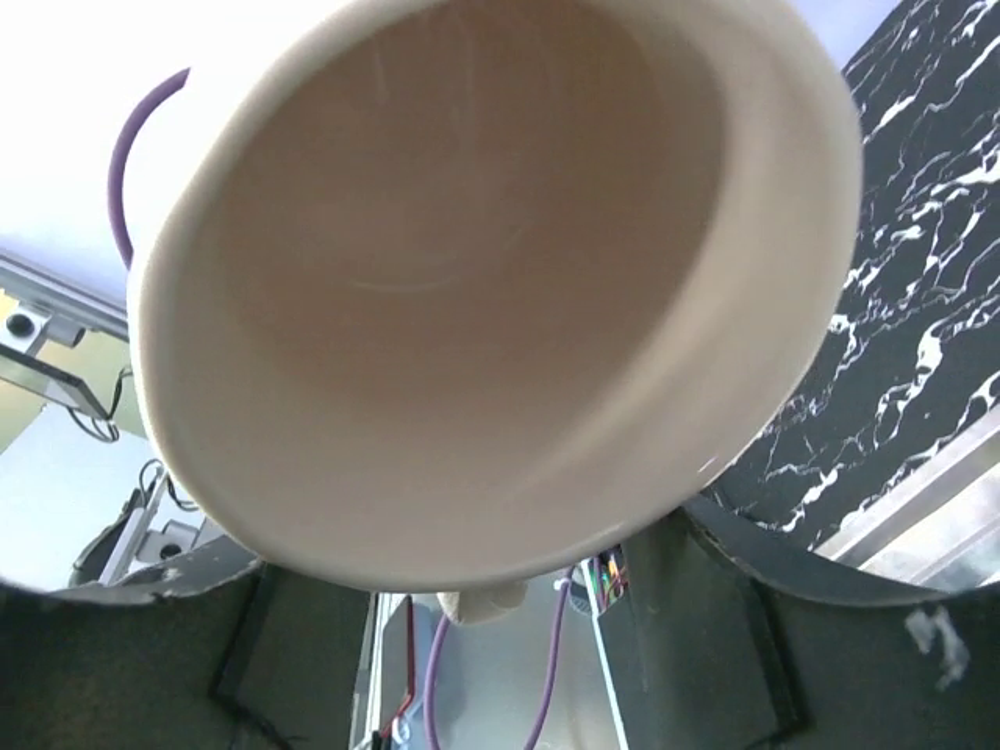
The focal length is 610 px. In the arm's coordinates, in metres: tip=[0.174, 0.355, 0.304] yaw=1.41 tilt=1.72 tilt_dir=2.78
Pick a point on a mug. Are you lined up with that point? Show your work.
Mug: at (491, 269)
Spot straight below the gripper: right of the image
Gap right in the image: about 0.038 m (measured in the arm's xy plane; from this camera angle, the point appears left of the landing spot)
Gap up in the image: about 0.008 m
Image right, in the arm's axes = (cos(yaw), sin(yaw)) = (cos(1.41), sin(1.41)) = (0.160, 0.987)
Image up, in the arm's axes = (-sin(yaw), cos(yaw)) = (-0.987, 0.160)
Move = gap right * image right + gap up * image up = 0.038 * (0.160, 0.987) + 0.008 * (-0.987, 0.160) = (-0.002, 0.039) m
New position = tip + move = (0.174, 0.355) + (-0.002, 0.039) = (0.172, 0.394) m
Distance to move = sqrt((-0.002)^2 + 0.039^2) = 0.039 m
Lined up (within 0.02 m)? 0.039 >= 0.02, so no
